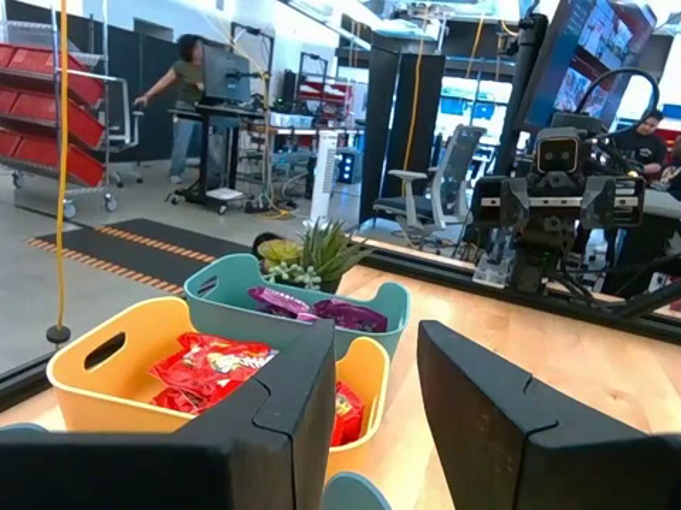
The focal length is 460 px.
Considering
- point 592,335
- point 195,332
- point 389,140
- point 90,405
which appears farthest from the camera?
point 389,140

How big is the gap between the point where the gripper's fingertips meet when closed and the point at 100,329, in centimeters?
28.1

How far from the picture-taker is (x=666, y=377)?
517mm

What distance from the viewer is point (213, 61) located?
3.965 metres

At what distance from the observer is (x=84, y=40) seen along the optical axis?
368.7 cm

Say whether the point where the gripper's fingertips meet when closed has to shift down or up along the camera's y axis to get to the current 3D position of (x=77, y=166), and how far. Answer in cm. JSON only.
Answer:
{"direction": "up", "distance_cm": 67.1}

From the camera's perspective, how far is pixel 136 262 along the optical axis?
266.3 cm

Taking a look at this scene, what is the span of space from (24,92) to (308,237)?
12.046 feet

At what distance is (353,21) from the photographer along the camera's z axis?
4.632 metres

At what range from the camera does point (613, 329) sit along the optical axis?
64.0cm

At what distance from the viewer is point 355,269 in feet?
2.448

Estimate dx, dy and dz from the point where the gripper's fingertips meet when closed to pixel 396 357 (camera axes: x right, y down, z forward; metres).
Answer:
(0.049, 0.089, 0.378)

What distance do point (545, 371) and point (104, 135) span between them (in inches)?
149.94

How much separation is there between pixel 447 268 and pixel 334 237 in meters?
0.295

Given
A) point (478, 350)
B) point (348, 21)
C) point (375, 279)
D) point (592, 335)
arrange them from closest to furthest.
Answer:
point (478, 350), point (592, 335), point (375, 279), point (348, 21)

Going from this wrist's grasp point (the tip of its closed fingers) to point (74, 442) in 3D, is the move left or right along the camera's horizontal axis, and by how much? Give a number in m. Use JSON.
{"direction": "left", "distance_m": 0.031}

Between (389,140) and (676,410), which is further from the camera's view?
(389,140)

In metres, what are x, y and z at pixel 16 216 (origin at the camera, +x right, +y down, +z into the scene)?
(-2.273, -0.272, 3.210)

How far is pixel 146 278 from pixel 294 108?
2631mm

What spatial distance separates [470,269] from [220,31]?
436.5 cm

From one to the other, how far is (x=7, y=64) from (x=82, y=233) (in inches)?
52.82

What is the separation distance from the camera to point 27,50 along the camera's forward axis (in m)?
3.181

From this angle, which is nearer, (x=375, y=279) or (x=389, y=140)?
(x=375, y=279)

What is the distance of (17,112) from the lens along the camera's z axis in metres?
3.258

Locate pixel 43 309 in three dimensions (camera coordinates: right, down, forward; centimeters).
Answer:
(-130.8, 24.2, 201.2)

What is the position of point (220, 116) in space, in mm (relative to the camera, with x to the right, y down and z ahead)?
(-1049, -1209, 4036)
